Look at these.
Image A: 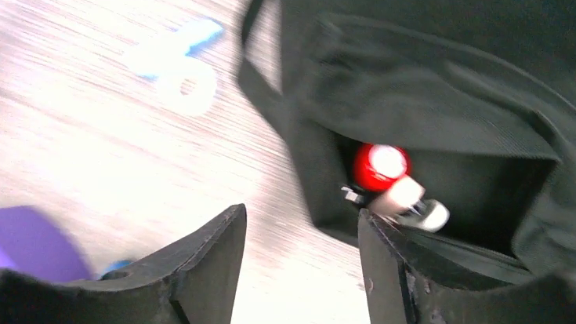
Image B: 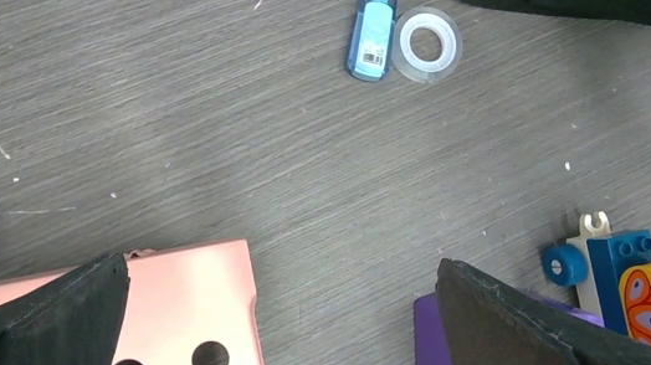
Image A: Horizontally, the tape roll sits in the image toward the left.
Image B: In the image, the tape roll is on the right.
